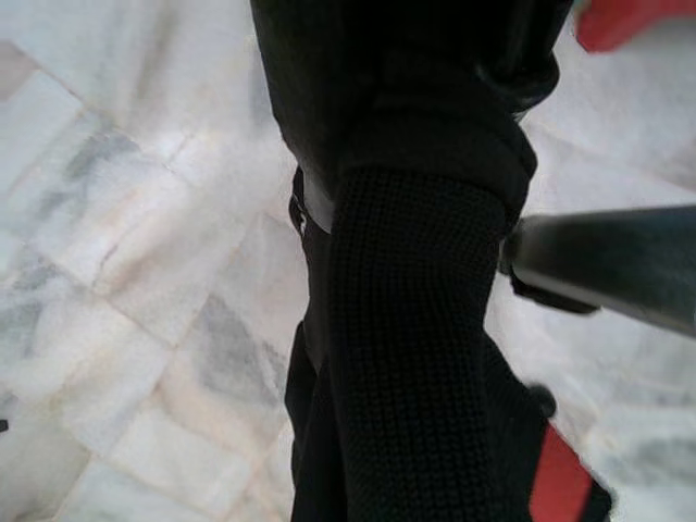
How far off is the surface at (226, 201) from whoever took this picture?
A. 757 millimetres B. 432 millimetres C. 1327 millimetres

A

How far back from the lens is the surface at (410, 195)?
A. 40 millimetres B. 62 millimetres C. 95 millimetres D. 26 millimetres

B

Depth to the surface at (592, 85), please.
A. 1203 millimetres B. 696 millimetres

B

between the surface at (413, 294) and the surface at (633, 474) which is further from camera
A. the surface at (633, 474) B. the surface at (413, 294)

A

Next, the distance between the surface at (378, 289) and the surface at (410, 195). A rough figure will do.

14 millimetres

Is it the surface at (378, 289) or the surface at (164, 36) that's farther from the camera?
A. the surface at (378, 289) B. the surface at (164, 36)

B

